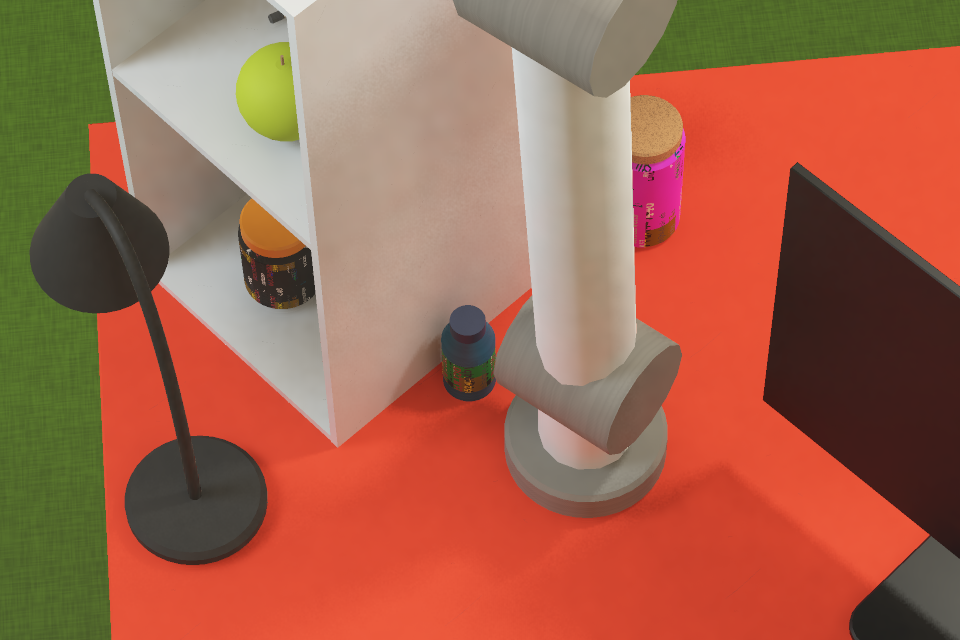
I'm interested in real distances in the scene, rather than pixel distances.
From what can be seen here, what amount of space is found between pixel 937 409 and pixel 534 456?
1.267 feet

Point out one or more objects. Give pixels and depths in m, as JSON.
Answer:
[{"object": "jar", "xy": [273, 260], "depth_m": 2.715}]

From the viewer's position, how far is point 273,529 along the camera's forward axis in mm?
2676

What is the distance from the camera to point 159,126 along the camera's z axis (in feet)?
8.74

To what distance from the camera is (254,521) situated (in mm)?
2662

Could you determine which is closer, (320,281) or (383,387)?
(320,281)

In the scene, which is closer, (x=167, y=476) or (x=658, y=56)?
(x=167, y=476)

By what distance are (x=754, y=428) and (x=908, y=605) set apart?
8.22 inches

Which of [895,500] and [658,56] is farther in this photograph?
[658,56]

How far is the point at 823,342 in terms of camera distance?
8.195ft

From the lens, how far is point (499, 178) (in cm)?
261.5

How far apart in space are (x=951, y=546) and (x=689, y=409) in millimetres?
282

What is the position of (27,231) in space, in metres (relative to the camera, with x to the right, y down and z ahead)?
(-0.528, -0.103, 3.766)

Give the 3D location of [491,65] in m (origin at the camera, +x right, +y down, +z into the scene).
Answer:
(0.009, -0.195, 2.477)

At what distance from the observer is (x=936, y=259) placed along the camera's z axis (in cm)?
280.9

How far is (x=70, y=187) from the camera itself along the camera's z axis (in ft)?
8.21

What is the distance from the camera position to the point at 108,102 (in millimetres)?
3863

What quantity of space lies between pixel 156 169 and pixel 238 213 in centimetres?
14.6
